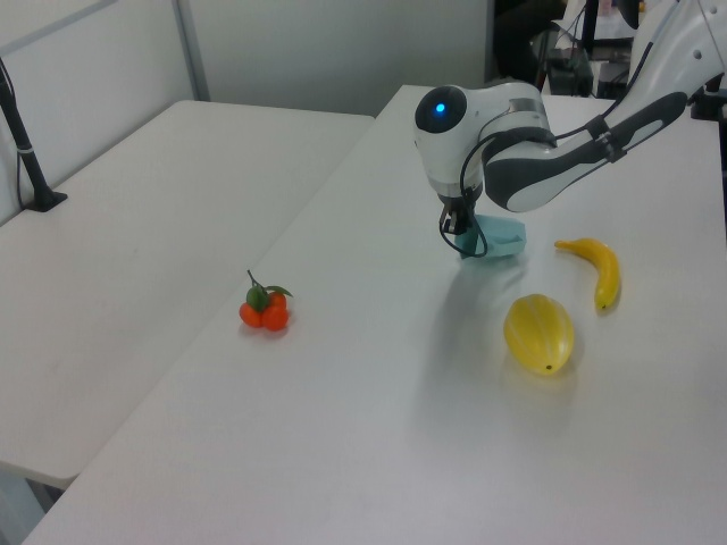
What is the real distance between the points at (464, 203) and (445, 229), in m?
0.065
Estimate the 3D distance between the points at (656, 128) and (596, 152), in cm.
7.3
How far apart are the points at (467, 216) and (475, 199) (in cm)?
7.4
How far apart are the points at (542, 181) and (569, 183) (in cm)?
4.4
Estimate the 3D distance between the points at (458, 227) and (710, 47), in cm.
45.3
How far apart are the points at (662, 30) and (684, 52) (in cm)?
3.7
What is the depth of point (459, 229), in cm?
111.9
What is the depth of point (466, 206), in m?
1.082
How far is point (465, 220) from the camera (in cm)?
116.8
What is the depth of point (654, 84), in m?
0.800
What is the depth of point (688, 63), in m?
0.788
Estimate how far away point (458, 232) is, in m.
1.116
